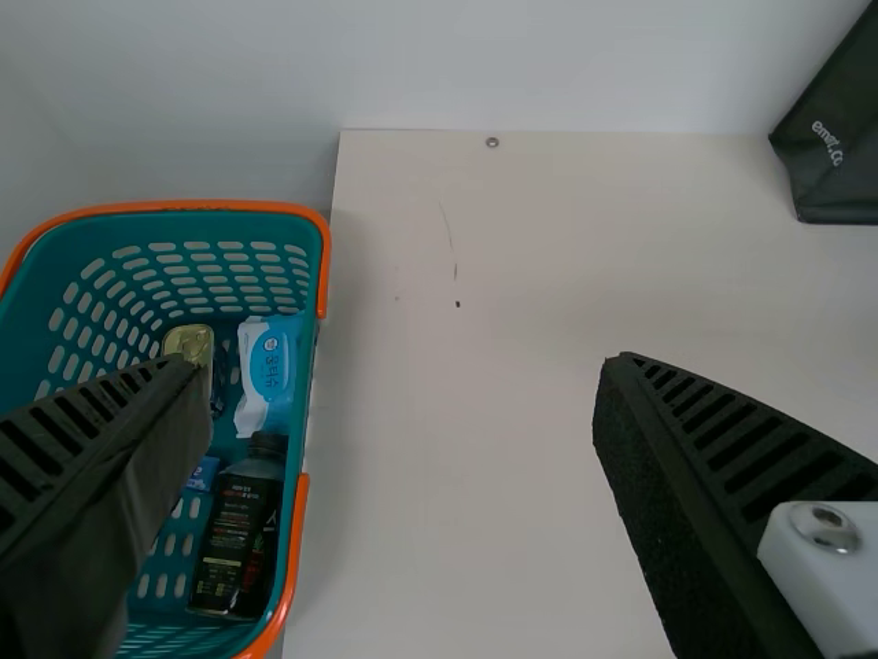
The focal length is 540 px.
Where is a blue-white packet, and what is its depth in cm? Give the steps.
Pixel: (266, 339)
Edge pixels: (266, 429), (269, 317)
Size in the image = √((269 - 266)² + (429 - 317)²) = 112 px
Real size ≈ 12.2 cm
Distance = focal length · real size / size in the image = 540 · 12.2 / 112 = 58.8 cm
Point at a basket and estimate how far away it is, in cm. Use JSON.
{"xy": [96, 287], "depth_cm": 52.2}
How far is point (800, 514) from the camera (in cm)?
6.3
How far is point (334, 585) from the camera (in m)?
0.392
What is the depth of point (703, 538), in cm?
6.9
